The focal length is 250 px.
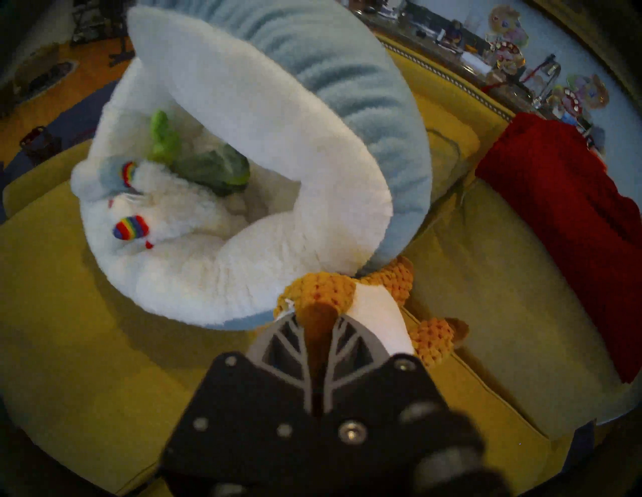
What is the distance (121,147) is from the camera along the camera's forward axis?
1.051 ft

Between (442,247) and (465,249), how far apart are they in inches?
1.60

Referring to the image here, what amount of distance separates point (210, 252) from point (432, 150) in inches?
14.40

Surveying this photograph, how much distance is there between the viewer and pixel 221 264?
9.49 inches

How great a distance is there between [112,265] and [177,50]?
0.788 feet

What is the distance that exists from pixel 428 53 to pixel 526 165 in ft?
3.073

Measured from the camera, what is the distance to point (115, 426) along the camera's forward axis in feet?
0.792

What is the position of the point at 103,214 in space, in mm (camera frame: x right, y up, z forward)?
(-266, 40, 269)

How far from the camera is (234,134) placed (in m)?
0.170

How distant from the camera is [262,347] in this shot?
3.25 inches

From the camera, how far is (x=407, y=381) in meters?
0.067

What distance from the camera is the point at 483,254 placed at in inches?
14.99

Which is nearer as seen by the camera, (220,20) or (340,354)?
(340,354)

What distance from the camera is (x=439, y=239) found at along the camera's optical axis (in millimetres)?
433

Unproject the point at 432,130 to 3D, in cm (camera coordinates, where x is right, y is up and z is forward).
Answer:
(19.3, 19.2, 38.3)

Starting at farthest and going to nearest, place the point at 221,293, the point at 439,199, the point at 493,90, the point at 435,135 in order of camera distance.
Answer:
the point at 493,90 > the point at 439,199 > the point at 435,135 > the point at 221,293

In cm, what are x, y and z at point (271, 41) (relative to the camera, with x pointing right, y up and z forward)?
(-2.6, 12.0, 12.7)

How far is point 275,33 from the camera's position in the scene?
0.408 feet

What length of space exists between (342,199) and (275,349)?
0.323 ft

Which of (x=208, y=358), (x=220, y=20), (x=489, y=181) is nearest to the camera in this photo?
(x=220, y=20)

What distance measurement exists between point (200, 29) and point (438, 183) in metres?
0.395

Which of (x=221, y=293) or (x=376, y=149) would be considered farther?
(x=221, y=293)

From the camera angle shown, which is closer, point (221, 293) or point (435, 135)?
point (221, 293)
